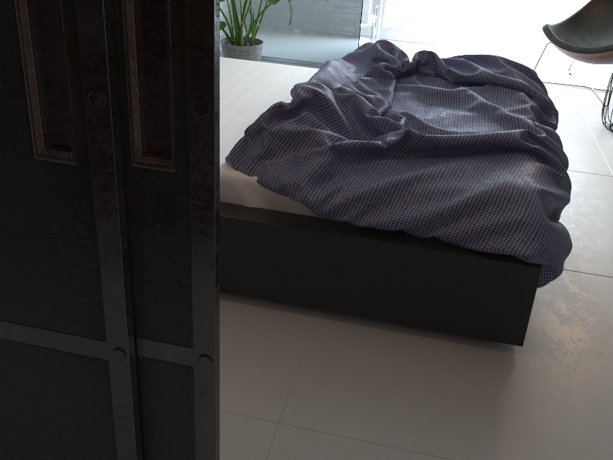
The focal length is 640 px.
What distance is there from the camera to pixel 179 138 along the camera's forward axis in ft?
2.70

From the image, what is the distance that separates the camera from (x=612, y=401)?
6.44 feet

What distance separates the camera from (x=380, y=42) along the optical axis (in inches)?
121

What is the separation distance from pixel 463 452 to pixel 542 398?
356mm

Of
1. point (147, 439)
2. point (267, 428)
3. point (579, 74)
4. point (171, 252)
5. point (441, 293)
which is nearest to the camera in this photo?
point (171, 252)

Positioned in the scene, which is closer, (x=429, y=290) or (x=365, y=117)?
(x=429, y=290)

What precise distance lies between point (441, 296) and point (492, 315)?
172 millimetres

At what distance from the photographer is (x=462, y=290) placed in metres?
2.06

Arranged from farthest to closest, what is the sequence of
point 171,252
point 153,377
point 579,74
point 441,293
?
point 579,74 > point 441,293 > point 153,377 > point 171,252

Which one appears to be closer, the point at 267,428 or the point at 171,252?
the point at 171,252

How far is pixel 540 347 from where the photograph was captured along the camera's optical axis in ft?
7.10

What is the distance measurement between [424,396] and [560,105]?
3263 millimetres

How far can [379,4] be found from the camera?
19.2ft

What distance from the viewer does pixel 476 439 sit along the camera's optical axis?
1.81 metres

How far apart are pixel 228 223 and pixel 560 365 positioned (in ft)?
3.82

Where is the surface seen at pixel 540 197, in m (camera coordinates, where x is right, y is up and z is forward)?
(0.74, 0.10, 2.03)

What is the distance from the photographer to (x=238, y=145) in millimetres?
2203

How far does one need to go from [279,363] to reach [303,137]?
740 mm

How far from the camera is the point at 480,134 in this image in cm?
221

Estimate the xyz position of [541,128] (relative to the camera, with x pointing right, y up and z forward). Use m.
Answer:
(0.91, 0.39, 2.45)

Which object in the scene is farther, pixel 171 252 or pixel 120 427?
pixel 120 427

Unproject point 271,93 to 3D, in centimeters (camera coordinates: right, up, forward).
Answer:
(-16, 63, 297)

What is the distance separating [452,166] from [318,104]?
0.53m
